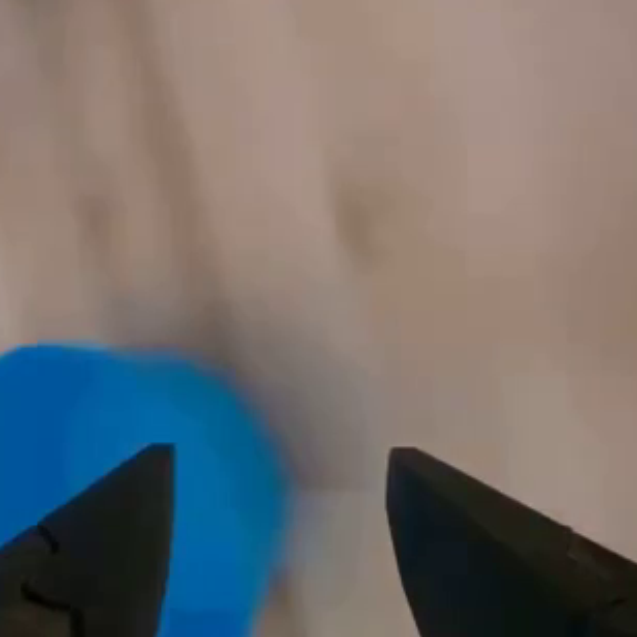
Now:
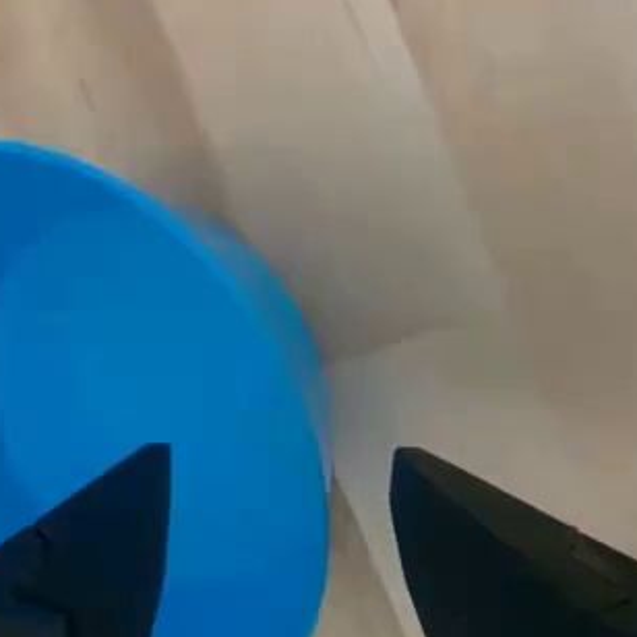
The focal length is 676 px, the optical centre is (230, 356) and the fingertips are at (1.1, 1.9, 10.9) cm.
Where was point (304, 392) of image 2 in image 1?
[272, 499]
